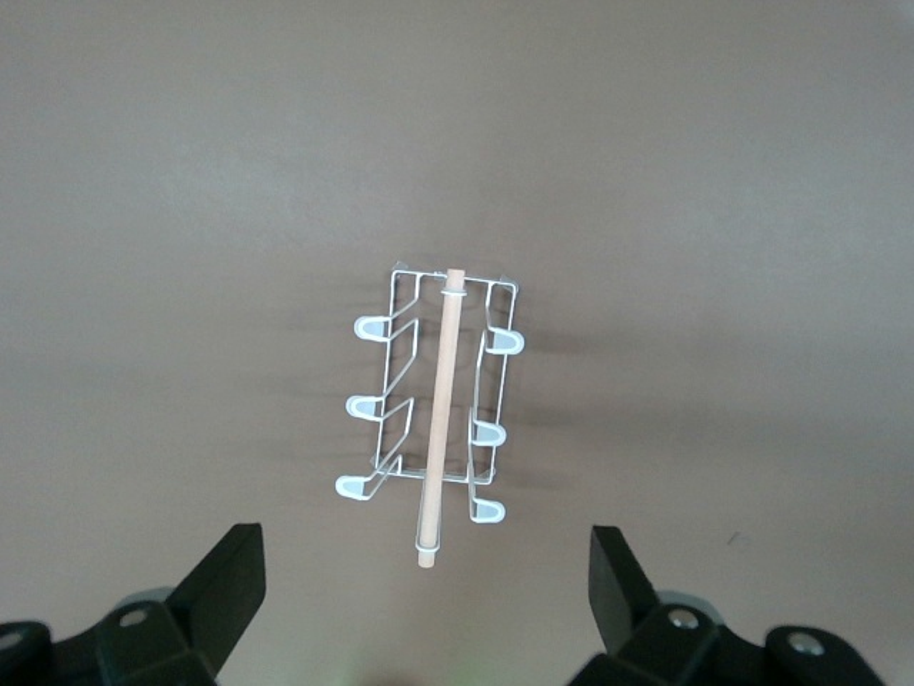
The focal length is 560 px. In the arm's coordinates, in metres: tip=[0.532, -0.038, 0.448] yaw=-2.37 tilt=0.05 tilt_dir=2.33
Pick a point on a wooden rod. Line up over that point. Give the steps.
Wooden rod: at (430, 518)
Spot straight below the gripper: (448, 382)
Gap right in the picture: about -0.017 m
Gap up in the picture: about -0.116 m
Picture right, in the arm's axes = (cos(yaw), sin(yaw)) = (cos(-2.37), sin(-2.37)) = (-0.717, -0.697)
Picture up, in the arm's axes = (-sin(yaw), cos(yaw)) = (0.697, -0.717)
Move = gap right * picture right + gap up * picture up = -0.017 * (-0.717, -0.697) + (-0.116) * (0.697, -0.717) = (-0.069, 0.095) m
New position = tip + move = (0.532, -0.038) + (-0.069, 0.095) = (0.463, 0.057) m
Distance to move = sqrt((-0.069)^2 + 0.095^2) = 0.117 m
Lined up before moving (within 0.02 m)? 0.117 >= 0.02, so no
